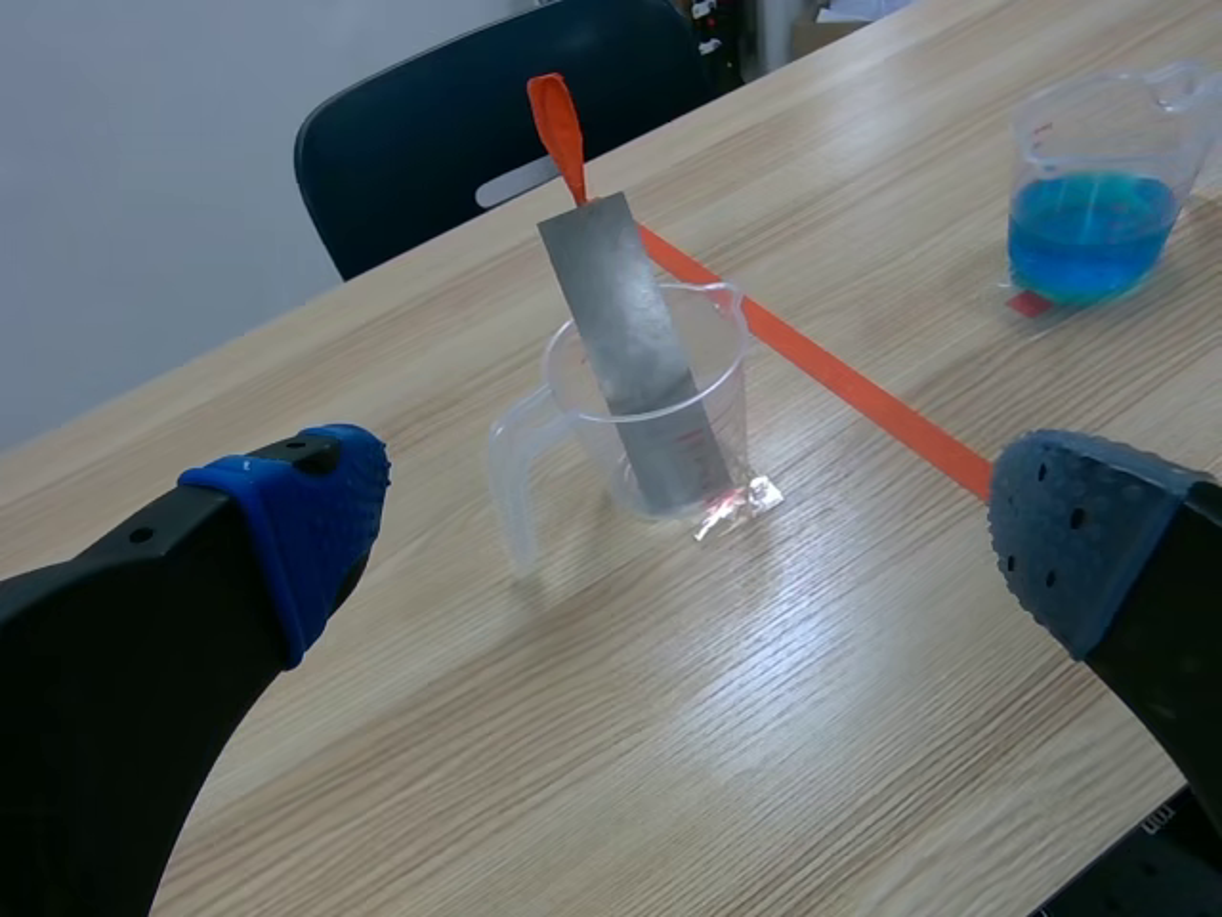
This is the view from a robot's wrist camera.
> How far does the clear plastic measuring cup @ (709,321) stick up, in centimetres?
8.7 cm.
